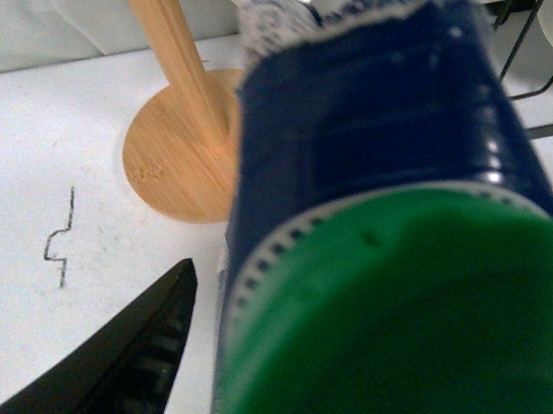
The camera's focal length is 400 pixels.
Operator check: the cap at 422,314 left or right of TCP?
right

